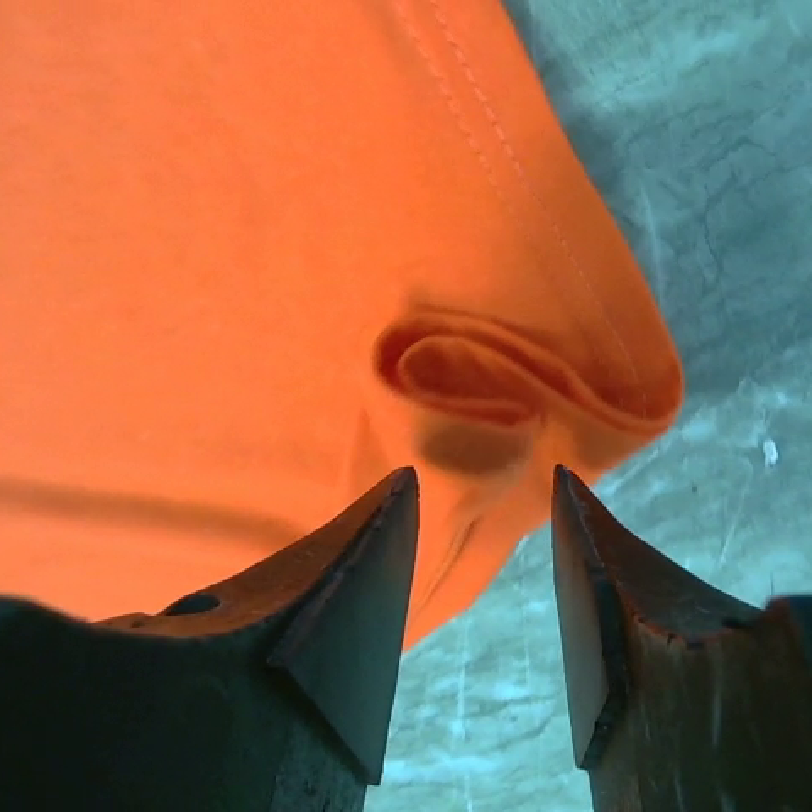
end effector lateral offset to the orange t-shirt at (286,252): 1.8 inches left.
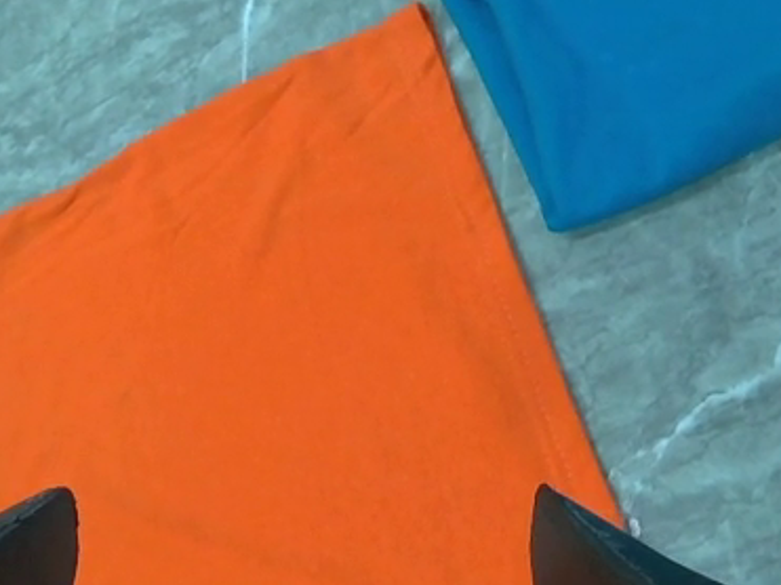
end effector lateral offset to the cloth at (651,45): 4.9 inches right.
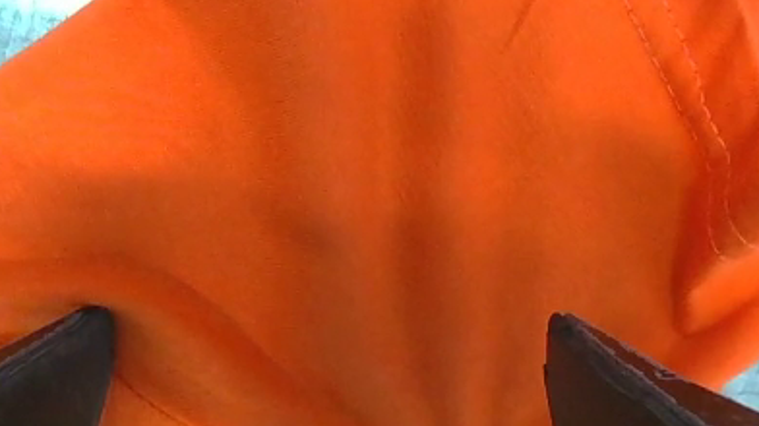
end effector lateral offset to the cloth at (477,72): 1.1 inches right.
